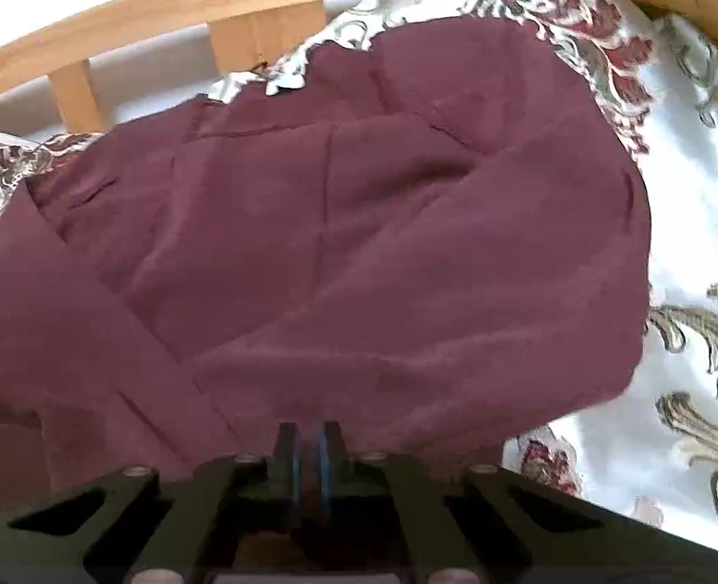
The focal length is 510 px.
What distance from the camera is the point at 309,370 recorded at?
207mm

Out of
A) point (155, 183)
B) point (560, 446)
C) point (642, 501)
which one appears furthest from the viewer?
point (155, 183)

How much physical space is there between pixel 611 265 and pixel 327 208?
0.152 metres

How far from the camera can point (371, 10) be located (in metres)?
0.377

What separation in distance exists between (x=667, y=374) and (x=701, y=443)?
0.130 ft

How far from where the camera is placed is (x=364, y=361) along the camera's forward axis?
199 mm

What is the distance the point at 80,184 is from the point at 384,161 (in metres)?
0.276

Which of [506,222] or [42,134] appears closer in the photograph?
[506,222]

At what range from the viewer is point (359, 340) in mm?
210

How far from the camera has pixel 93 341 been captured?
253 mm

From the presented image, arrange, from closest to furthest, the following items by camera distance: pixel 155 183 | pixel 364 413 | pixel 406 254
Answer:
pixel 364 413
pixel 406 254
pixel 155 183

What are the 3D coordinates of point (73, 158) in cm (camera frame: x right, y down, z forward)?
(-28.6, -14.0, 44.3)

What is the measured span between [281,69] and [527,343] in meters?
0.325

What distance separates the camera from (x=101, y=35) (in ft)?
1.413

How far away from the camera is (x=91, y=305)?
0.888 feet

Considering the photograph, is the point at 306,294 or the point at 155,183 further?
the point at 155,183

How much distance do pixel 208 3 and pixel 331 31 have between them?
14.4 cm

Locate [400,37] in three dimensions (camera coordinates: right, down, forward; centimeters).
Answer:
(3.0, -16.7, 30.3)

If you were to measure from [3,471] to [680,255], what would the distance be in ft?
1.175

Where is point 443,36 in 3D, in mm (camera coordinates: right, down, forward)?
(56, -160, 288)

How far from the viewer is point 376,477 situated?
94 millimetres

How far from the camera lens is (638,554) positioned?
0.186 ft

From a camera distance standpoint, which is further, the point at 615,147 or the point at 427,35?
the point at 427,35
